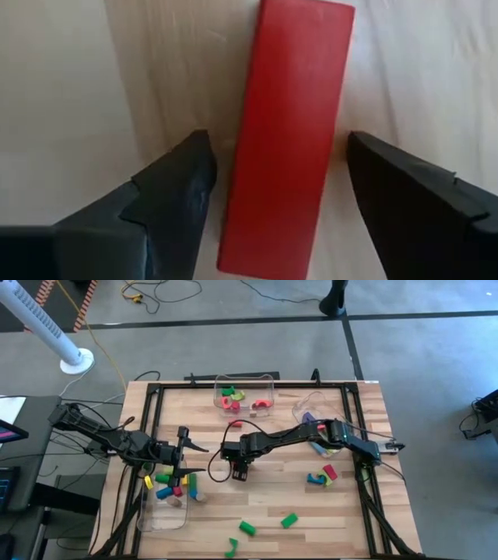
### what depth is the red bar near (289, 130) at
3.8 inches

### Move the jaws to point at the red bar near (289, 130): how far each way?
right by 0.0 inches, up by 0.5 inches

